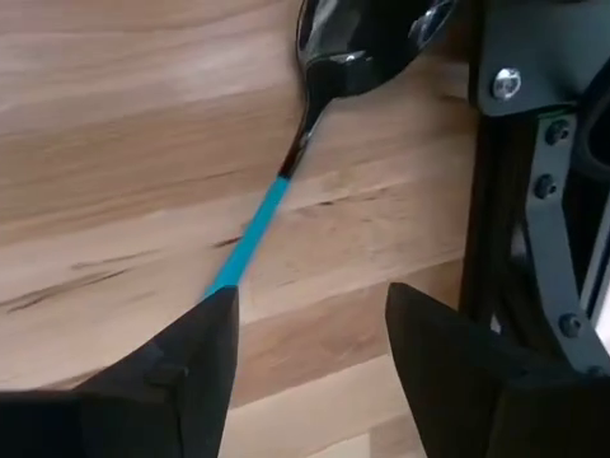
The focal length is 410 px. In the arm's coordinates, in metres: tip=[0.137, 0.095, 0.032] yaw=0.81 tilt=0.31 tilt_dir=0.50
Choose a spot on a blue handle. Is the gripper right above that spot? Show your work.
Blue handle: at (254, 235)
Where the gripper would land: (265, 228)
Gap right in the picture ≈ -0.004 m
Gap up in the picture ≈ -0.002 m
Picture right, in the arm's axes = (cos(yaw), sin(yaw)) = (cos(0.81), sin(0.81)) = (0.689, 0.724)
Picture up, in the arm's axes = (-sin(yaw), cos(yaw)) = (-0.724, 0.689)
Move = gap right * picture right + gap up * picture up = -0.004 * (0.689, 0.724) + (-0.002) * (-0.724, 0.689) = (-0.001, -0.004) m
New position = tip + move = (0.137, 0.095) + (-0.001, -0.004) = (0.136, 0.091) m
Length of the move = sqrt((-0.001)^2 + (-0.004)^2) = 0.004 m
Lined up (within 0.02 m)? 0.004 < 0.02, so yes
